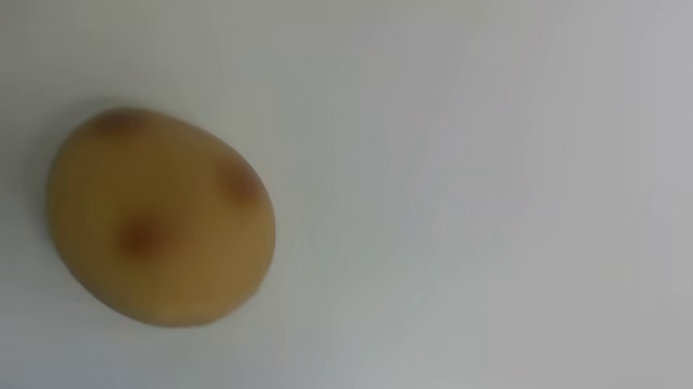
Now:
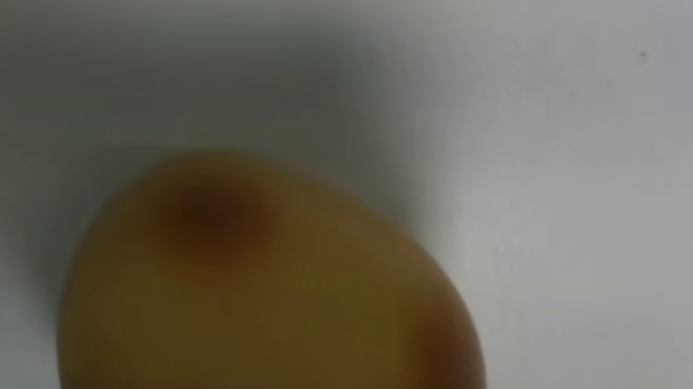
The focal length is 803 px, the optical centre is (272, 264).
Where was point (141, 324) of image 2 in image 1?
[97, 172]
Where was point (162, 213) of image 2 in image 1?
[106, 128]
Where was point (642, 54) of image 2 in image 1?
[363, 70]
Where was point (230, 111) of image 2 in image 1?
[145, 106]
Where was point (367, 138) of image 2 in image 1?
[221, 119]
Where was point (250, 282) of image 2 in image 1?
[150, 150]
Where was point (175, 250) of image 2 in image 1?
[113, 140]
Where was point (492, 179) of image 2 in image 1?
[294, 140]
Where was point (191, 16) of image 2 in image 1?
[122, 57]
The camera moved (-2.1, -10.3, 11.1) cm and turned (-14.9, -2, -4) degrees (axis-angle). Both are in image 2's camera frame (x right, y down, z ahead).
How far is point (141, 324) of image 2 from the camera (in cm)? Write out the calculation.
In image 1: (97, 172)
Lens distortion: small
With the camera's turn undone = (97, 172) rotated by (14.9, 2, 4) degrees = (130, -62)
Disparity in y = -62 - 324 = -386 px
Pixels from centre = -62 - 264 = -326 px
Depth = (focal length * move down - pixels from centre * move ahead) / disparity = (803 * (-10.3) - (-326) * 11.1) / (-386) = (-8270.9 - (-3618.6)) / (-386) = -4652.3 / (-386) = 12.1 cm
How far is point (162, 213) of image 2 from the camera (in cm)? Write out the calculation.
In image 1: (106, 128)
Lens distortion: small
With the camera's turn undone = (106, 128) rotated by (14.9, 2, 4) degrees = (141, -112)
Disparity in y = -112 - 213 = -325 px
Pixels from centre = -112 - 264 = -376 px
Depth = (focal length * move down - pixels from centre * move ahead) / disparity = (803 * (-10.3) - (-376) * 11.1) / (-325) = (-8270.9 - (-4173.6)) / (-325) = -4097.3 / (-325) = 12.6 cm
